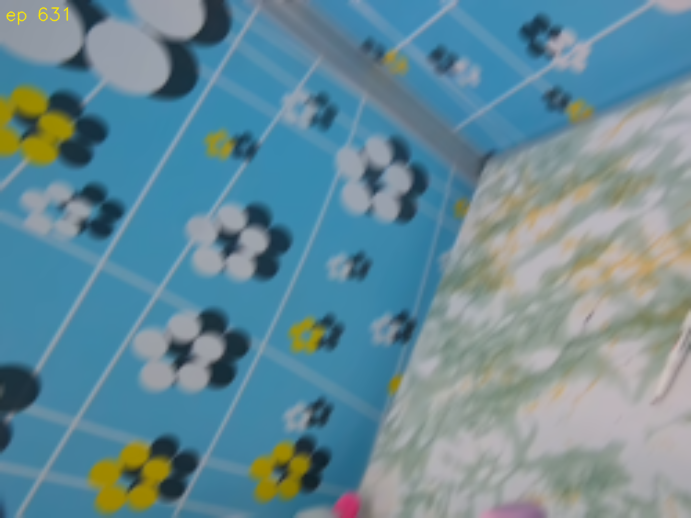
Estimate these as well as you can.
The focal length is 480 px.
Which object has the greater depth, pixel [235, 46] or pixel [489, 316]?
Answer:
Pixel [235, 46].
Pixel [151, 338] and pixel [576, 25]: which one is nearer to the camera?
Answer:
Pixel [576, 25].
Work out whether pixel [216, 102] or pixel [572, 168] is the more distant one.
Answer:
Pixel [216, 102].
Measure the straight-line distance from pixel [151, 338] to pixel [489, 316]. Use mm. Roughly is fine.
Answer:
Approx. 403 mm.
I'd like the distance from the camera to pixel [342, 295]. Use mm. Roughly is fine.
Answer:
Approx. 740 mm.
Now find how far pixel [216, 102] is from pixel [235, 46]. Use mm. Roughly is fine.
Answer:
Approx. 77 mm.
